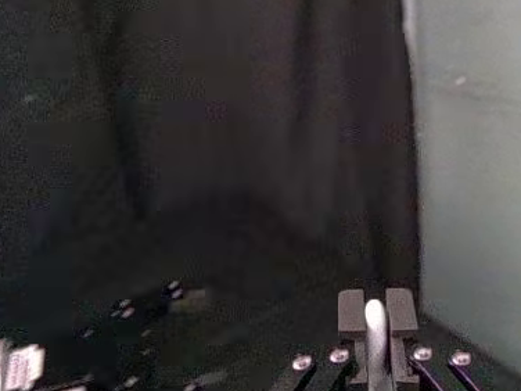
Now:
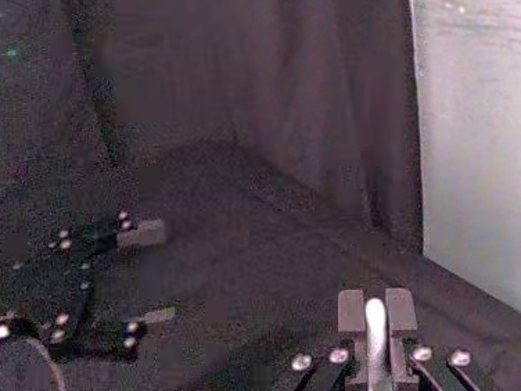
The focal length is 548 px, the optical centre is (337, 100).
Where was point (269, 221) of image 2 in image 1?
[289, 277]
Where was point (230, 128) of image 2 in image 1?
[244, 181]
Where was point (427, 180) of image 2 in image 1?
[425, 231]
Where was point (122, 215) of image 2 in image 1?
[172, 285]
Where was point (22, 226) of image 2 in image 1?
[58, 278]
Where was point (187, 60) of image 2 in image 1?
[208, 120]
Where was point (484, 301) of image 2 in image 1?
[485, 358]
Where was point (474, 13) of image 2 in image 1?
[471, 84]
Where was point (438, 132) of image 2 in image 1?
[436, 187]
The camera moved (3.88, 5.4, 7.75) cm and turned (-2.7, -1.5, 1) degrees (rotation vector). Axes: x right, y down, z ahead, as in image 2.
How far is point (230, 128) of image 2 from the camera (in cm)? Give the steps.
Same point in image 1: (244, 181)
Lens distortion: small
Without the rotation = (244, 181) rotated by (2.7, 1.5, -1) degrees = (260, 156)
Parallax in x = 260 - 230 = 30 px
Pixels from centre = 260 - 337 = -77 px
Depth = (focal length · move right - pixels from centre · move ahead) / parallax = (548 · 3.88 - (-77) · 7.75) / 30 = (2126.24 - (-596.75)) / 30 = 2722.99 / 30 = 90.8 cm
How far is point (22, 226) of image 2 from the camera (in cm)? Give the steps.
Same point in image 1: (58, 278)
Lens distortion: small
Without the rotation = (58, 278) rotated by (2.7, 1.5, -1) degrees = (82, 252)
Parallax in x = 82 - 22 = 60 px
Pixels from centre = 82 - 337 = -255 px
Depth = (focal length · move right - pixels from centre · move ahead) / parallax = (548 · 3.88 - (-255) · 7.75) / 60 = (2126.24 - (-1976.25)) / 60 = 4102.49 / 60 = 68.4 cm
